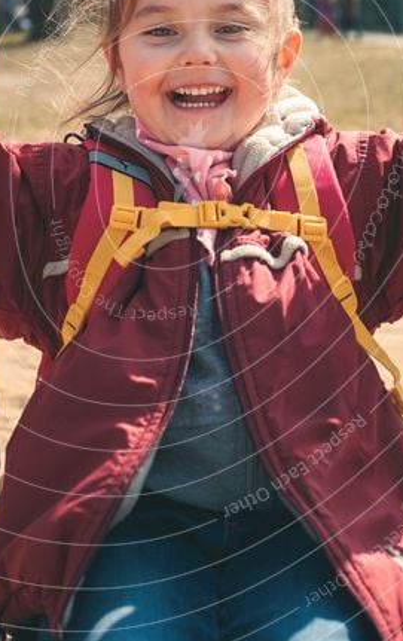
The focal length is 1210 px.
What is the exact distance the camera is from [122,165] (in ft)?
8.08

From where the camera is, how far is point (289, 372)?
7.30 feet

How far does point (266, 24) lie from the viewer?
8.22ft

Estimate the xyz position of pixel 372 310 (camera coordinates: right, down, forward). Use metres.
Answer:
(0.36, -0.02, 2.57)

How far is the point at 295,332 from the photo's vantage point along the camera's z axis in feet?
7.46

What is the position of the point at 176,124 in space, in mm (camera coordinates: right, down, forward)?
(-52, -401, 2461)

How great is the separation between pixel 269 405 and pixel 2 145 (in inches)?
31.7

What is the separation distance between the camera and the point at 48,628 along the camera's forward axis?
2.15 metres

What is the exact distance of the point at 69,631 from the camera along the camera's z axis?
210 cm

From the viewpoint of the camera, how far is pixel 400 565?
2.16 meters

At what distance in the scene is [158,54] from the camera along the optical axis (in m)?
2.41

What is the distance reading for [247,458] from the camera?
7.25ft

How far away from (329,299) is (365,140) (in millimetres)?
379

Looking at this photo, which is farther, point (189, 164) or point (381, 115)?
point (381, 115)

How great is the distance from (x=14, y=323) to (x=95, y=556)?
0.63 metres

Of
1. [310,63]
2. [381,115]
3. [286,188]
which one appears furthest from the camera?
[310,63]

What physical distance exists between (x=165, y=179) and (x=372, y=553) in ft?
2.77

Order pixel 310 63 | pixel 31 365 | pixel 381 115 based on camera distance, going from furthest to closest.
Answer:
1. pixel 310 63
2. pixel 381 115
3. pixel 31 365

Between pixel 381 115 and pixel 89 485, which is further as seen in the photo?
pixel 381 115

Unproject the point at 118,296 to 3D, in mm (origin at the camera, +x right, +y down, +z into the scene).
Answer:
(-159, -46, 2319)

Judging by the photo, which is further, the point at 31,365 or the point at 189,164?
the point at 31,365

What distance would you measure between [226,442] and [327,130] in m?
0.73

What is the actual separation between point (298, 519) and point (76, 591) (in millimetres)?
404
